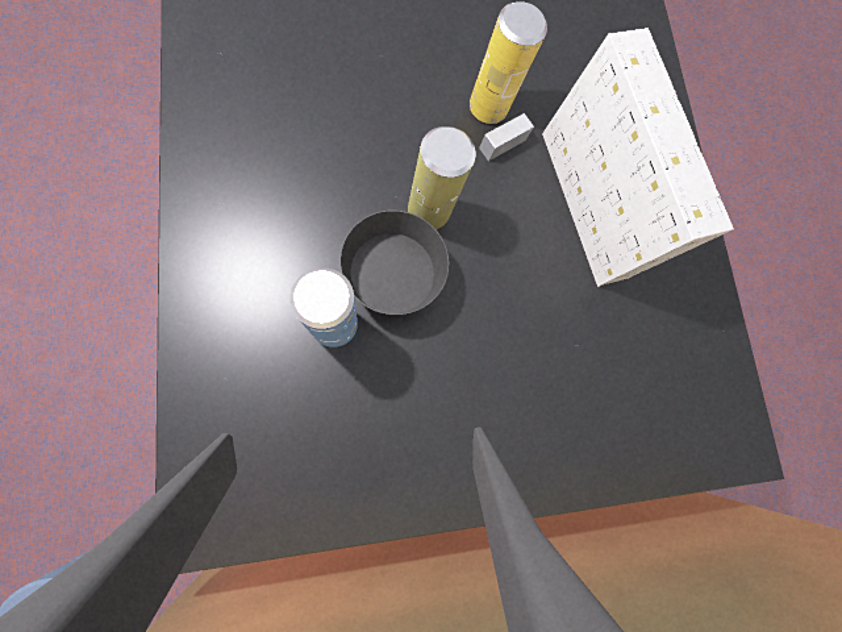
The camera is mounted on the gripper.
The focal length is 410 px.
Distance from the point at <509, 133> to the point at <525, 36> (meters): 0.111
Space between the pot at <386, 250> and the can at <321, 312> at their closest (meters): 0.005
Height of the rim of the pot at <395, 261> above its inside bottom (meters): 0.043
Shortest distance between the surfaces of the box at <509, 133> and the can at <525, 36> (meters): 0.017
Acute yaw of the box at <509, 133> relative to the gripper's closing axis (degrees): 32
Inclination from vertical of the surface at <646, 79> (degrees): 90
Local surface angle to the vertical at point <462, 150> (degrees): 90
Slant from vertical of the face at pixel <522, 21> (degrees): 90
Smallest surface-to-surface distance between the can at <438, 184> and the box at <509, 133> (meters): 0.083
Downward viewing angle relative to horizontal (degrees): 77
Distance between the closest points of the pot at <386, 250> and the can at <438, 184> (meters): 0.009
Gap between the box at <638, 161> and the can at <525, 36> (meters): 0.055
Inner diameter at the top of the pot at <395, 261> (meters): 0.116
